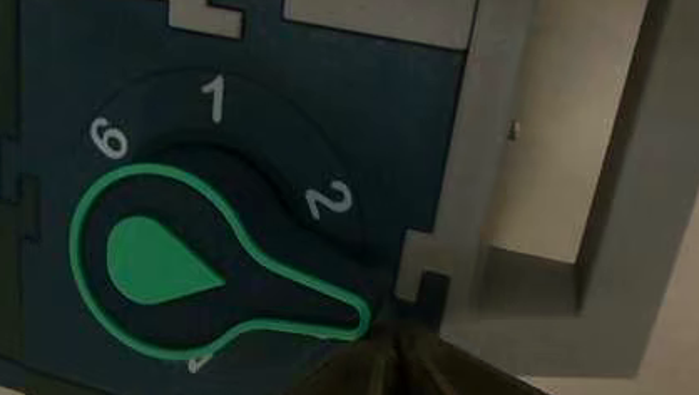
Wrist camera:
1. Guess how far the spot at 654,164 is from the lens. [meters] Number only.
0.132
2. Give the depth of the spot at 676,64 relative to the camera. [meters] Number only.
0.126
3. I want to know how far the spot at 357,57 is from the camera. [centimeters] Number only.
14.1
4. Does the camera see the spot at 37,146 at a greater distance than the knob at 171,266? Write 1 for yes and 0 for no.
1
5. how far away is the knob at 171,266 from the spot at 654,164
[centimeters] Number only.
9.5
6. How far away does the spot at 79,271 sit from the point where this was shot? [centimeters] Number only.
14.7
